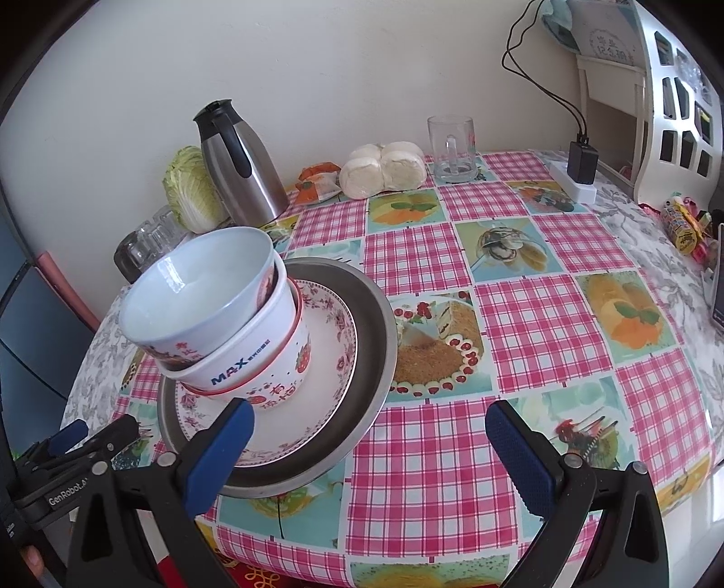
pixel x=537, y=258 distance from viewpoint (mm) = 284
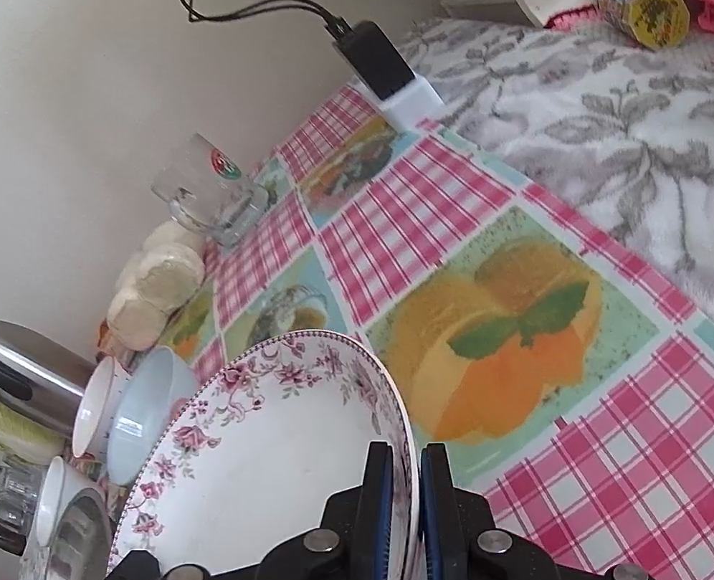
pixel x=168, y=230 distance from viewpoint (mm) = 496
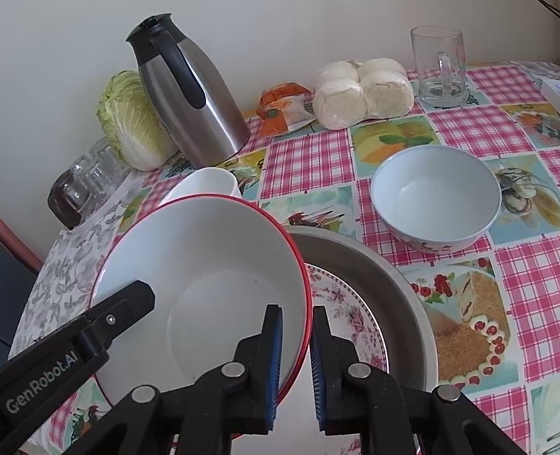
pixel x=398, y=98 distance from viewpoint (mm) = 357
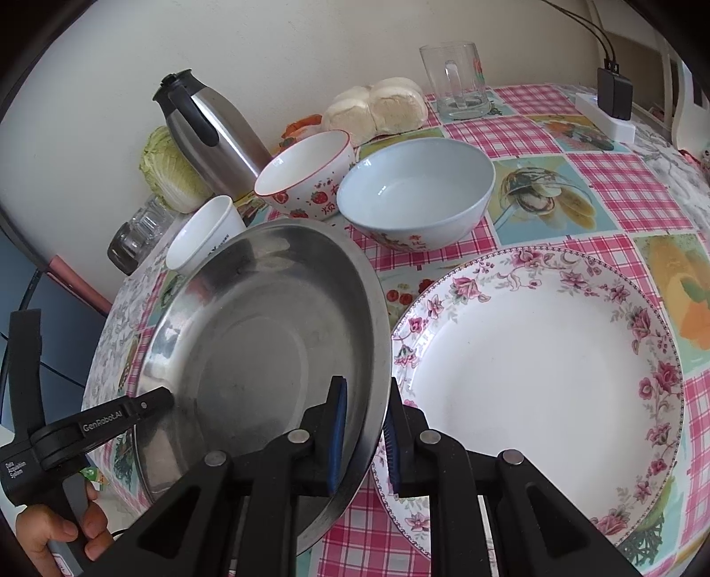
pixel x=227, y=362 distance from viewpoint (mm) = 175
